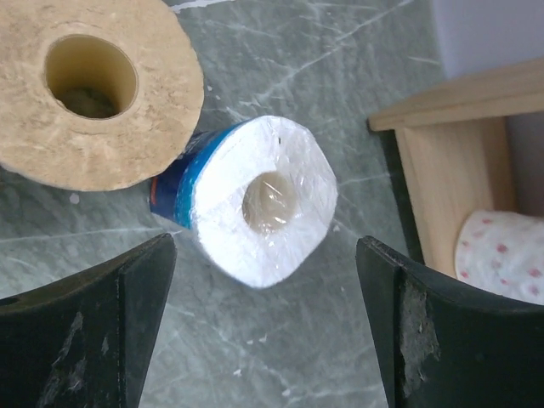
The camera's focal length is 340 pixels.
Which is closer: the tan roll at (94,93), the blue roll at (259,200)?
the blue roll
